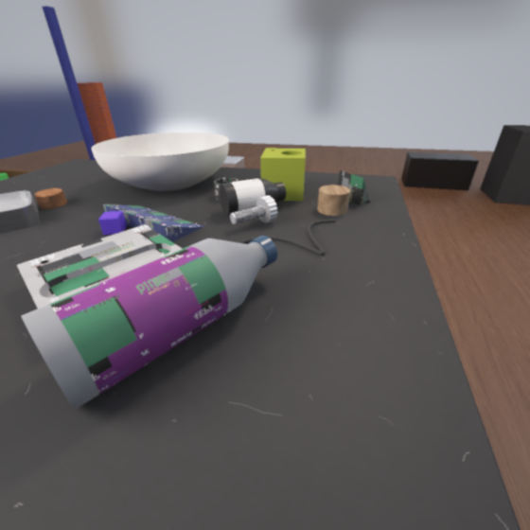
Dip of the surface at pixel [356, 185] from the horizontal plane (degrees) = 90 deg
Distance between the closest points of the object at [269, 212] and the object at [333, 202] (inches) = 3.3 inches
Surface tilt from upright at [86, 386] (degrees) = 5 deg
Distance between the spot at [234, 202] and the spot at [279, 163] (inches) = 4.5 inches
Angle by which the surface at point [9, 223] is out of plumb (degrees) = 0 deg
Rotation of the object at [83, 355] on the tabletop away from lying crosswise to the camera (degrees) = 46 deg
